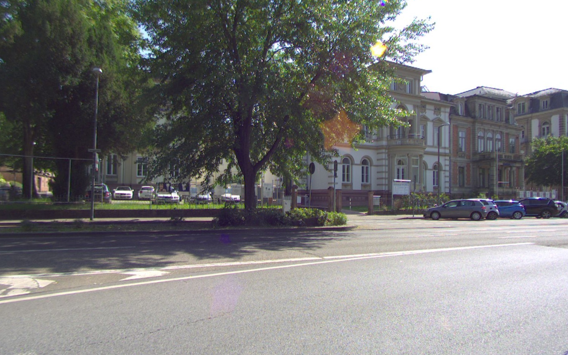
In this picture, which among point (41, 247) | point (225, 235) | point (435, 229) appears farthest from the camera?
point (435, 229)

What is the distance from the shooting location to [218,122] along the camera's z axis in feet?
57.4

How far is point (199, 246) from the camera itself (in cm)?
1000

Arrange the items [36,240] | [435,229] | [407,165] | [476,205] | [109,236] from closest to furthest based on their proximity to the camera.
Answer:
[36,240], [109,236], [435,229], [476,205], [407,165]

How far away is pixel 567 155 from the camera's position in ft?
154

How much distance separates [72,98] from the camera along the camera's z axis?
20.5m

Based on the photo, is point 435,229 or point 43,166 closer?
point 435,229

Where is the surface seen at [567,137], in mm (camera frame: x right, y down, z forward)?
(37137, -5082, 52560)

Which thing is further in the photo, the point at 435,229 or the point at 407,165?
the point at 407,165

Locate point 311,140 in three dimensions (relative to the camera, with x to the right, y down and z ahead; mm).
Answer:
(1330, -1786, 19032)

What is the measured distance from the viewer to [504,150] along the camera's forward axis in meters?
50.0

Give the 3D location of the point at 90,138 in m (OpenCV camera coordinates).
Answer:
(-11.34, -2.19, 21.18)

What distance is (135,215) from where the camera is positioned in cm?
2116

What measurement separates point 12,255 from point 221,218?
28.0 feet

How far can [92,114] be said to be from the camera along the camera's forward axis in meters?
20.7

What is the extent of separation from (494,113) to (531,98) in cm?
2301

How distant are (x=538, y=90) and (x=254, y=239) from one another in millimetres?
73850

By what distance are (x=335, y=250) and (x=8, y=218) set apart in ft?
57.0

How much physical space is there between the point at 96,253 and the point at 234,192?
16388 millimetres

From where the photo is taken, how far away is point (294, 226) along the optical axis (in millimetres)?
16290

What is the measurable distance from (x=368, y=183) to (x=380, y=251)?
2919 centimetres

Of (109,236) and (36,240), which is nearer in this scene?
(36,240)

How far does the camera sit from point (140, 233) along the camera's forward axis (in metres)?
13.1
